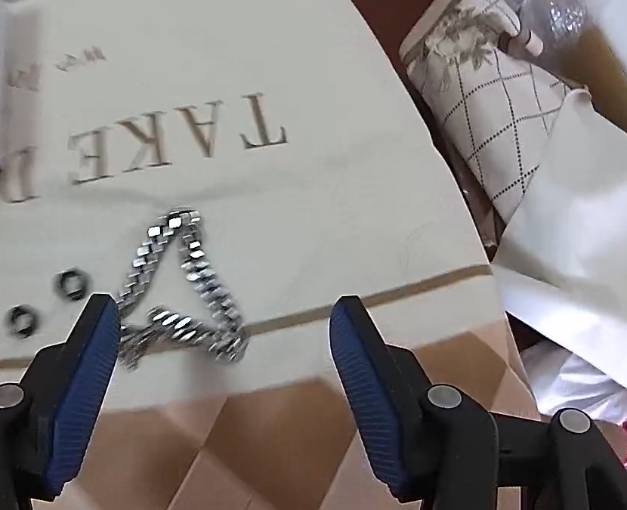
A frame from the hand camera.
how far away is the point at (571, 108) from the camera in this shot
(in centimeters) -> approximately 52.9 cm
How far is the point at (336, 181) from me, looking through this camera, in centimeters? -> approximately 19.2 cm
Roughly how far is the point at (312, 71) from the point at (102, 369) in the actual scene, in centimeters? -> approximately 16.7 cm
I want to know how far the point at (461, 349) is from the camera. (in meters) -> approximately 0.175 m
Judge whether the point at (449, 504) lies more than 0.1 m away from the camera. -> no
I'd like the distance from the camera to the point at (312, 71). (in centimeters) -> approximately 20.8 cm
